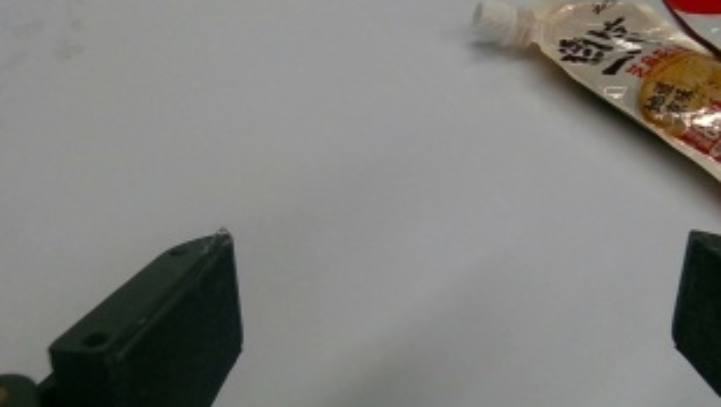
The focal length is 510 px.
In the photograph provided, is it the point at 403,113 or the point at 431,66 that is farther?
the point at 431,66

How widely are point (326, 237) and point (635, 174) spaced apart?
12.7cm

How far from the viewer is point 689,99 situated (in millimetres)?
201

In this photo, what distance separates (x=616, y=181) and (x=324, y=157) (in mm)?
117

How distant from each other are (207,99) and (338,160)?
0.068 meters

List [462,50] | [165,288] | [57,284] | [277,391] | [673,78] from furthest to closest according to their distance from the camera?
1. [462,50]
2. [673,78]
3. [57,284]
4. [277,391]
5. [165,288]

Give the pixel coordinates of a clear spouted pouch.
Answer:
[665, 87]

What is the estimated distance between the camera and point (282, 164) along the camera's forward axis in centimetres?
20.2

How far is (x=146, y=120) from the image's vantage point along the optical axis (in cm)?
22.0

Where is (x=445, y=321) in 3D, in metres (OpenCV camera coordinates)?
(0.027, 0.038, 0.158)

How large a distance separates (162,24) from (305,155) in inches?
4.69

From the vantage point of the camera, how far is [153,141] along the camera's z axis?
211 mm

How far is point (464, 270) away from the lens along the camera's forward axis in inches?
6.69

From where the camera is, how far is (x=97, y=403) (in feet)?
0.204

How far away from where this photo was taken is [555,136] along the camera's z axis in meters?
0.213

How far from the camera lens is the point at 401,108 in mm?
224

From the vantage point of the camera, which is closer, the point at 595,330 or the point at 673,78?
the point at 595,330

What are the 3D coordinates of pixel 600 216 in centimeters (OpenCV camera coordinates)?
(9.1, 0.5, 18.5)
